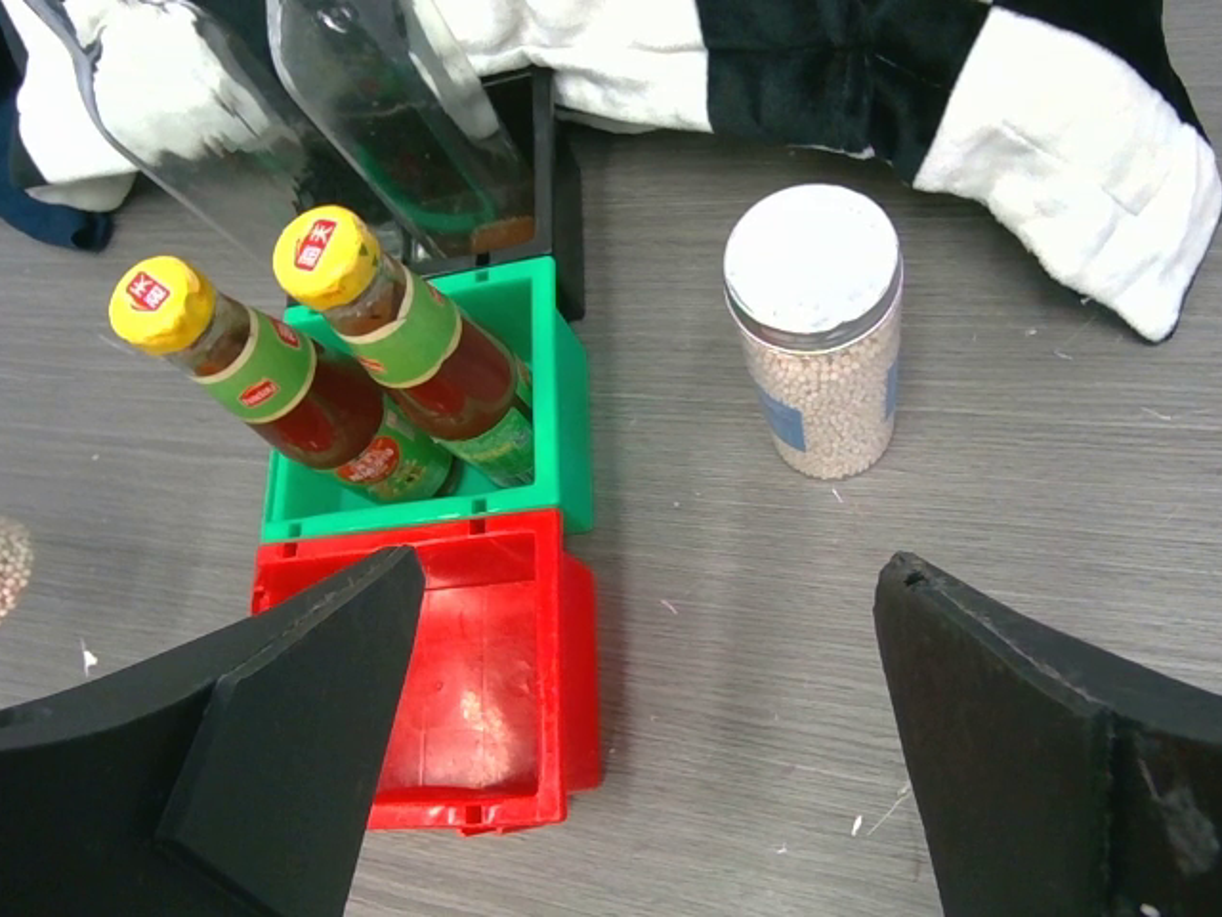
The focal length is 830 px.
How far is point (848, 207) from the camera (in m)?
0.268
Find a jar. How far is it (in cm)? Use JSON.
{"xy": [816, 253], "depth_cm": 26.6}
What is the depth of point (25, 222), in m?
0.583
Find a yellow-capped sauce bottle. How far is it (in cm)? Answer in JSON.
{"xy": [298, 390], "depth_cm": 31.9}
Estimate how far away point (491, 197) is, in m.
0.367
